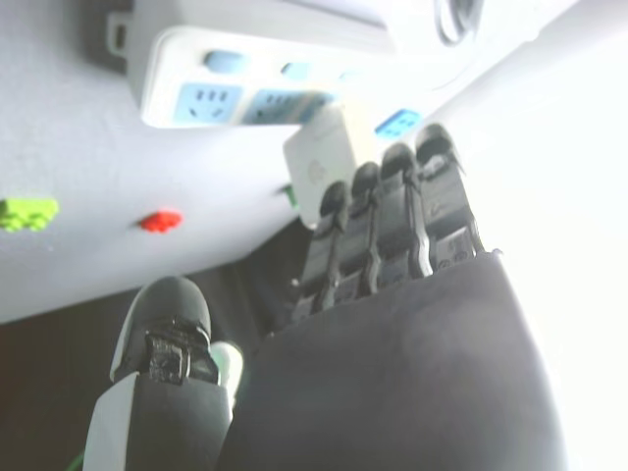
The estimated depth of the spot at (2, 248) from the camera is 0.278 m.
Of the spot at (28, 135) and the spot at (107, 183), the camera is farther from the spot at (107, 183).
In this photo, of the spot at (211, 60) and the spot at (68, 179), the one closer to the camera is the spot at (211, 60).
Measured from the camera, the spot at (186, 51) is 0.132 m away.
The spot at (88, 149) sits 0.211 m from the camera.
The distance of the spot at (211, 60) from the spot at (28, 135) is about 0.127 m.
